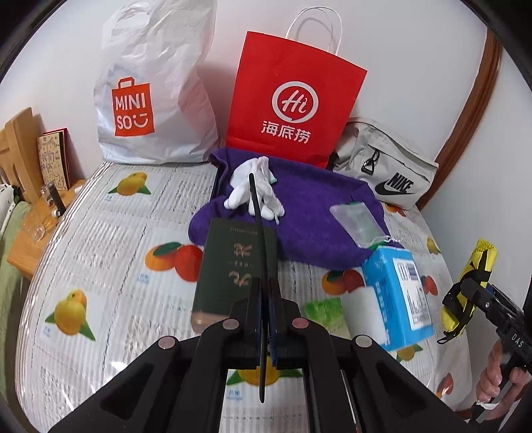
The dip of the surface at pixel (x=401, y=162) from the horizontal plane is 56°.
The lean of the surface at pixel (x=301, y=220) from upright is 88°.
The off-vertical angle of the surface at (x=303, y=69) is 2°.
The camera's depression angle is 45°.
